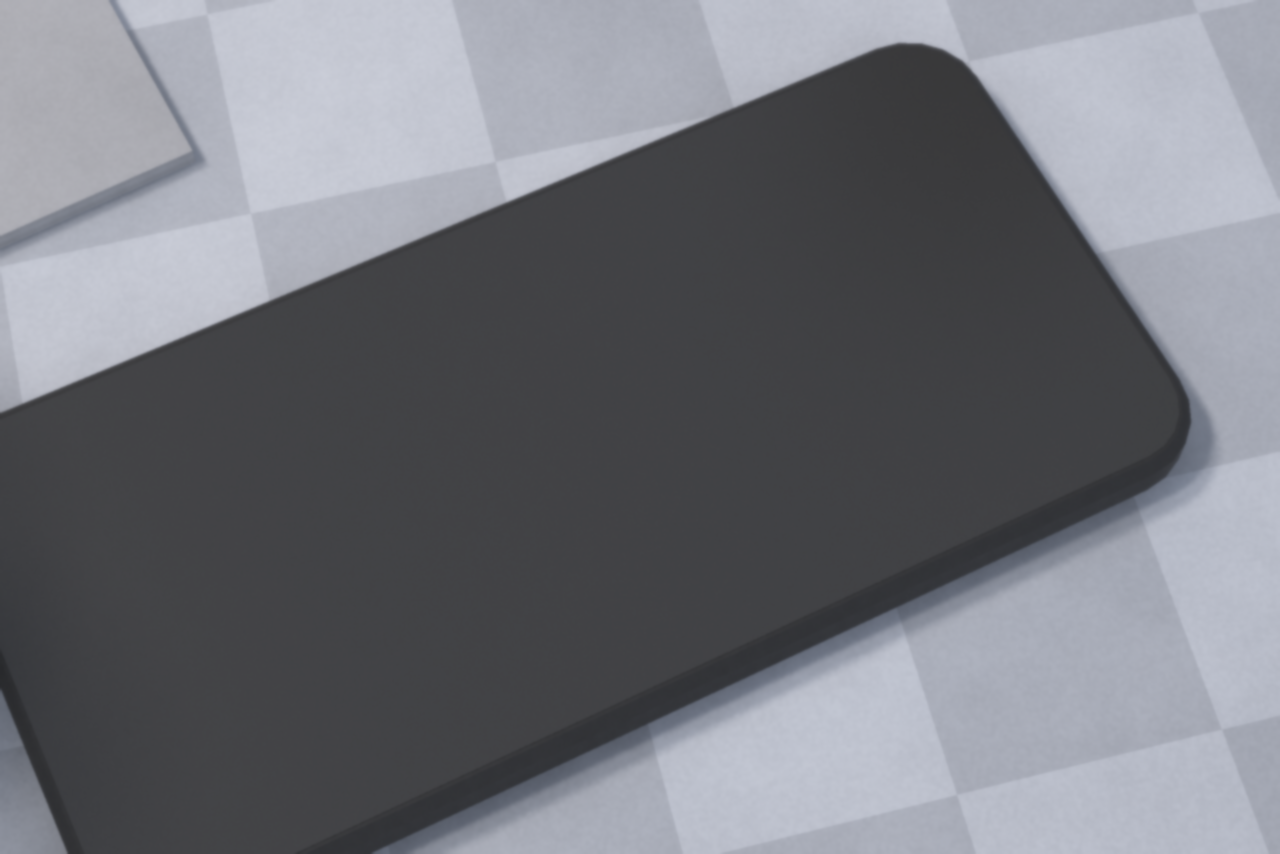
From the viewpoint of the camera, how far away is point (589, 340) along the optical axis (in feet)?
1.128

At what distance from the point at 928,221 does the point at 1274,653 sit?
7.5 cm

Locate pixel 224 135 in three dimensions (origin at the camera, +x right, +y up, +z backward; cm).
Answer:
(-6.1, 4.2, -36.8)

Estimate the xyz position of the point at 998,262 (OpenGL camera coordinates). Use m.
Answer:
(0.050, 0.023, -0.350)

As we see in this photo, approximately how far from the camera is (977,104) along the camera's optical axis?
361mm

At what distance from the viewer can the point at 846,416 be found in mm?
339

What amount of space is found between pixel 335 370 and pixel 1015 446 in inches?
3.62

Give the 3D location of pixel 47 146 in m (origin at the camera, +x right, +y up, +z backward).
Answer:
(-0.085, 0.040, -0.364)

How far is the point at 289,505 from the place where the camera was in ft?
1.091

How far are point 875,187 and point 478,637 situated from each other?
0.285 ft

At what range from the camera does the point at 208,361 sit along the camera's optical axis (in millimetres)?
342

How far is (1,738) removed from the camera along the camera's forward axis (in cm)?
32.6

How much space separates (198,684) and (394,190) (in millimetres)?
82

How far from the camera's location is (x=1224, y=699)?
1.081 ft

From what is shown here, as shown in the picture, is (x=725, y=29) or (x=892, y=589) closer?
(x=892, y=589)

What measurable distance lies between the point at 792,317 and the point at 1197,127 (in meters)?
0.071

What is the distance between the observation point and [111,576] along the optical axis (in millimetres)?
328

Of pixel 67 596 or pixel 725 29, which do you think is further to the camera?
pixel 725 29

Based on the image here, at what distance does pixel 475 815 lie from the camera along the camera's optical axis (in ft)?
1.056

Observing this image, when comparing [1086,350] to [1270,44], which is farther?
[1270,44]
